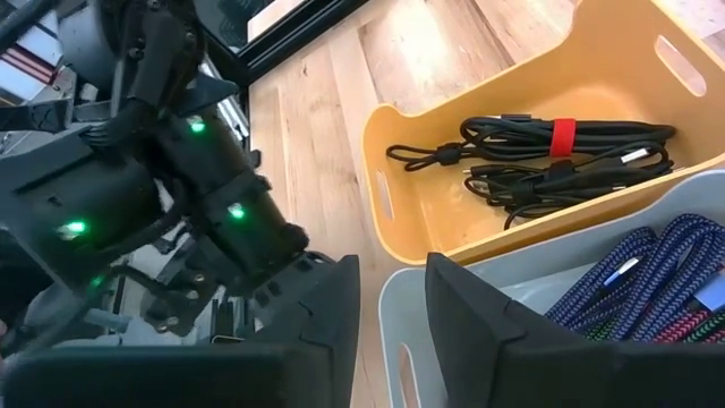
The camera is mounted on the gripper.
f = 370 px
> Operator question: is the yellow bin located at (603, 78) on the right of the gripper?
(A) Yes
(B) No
A
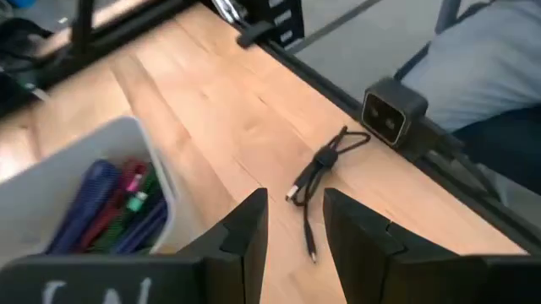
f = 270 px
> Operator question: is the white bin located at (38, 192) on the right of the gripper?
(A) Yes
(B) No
B
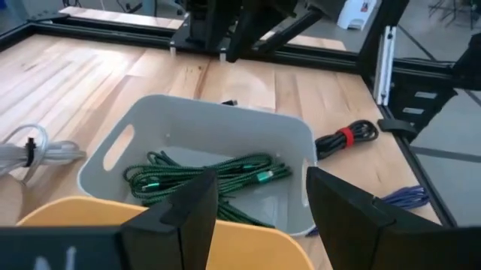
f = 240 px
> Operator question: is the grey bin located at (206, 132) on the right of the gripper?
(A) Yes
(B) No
B
